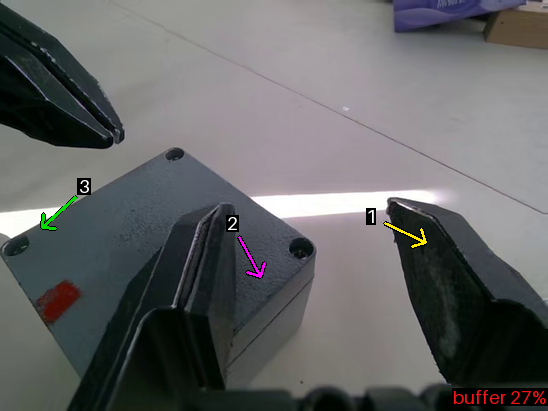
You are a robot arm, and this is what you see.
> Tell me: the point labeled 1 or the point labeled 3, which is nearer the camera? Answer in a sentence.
Out of the point labeled 1 and the point labeled 3, closest to the camera is the point labeled 1.
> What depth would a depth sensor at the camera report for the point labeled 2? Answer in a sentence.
The camera is separated from the point labeled 2 by 9.8 centimeters.
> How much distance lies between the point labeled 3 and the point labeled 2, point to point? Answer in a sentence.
The straight-line distance between the point labeled 3 and the point labeled 2 is 7.4 centimeters.
